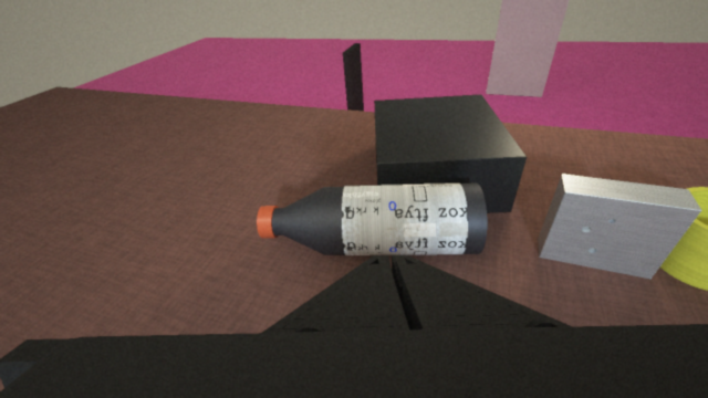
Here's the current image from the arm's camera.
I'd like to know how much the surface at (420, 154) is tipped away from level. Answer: 0°
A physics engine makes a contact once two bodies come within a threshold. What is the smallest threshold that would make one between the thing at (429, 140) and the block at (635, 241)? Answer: 39 mm
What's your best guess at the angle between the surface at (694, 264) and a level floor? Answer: 87°
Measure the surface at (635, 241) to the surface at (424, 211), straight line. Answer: 160 mm
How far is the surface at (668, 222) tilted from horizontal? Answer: 90°
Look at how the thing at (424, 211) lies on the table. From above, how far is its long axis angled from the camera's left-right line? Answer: 3°
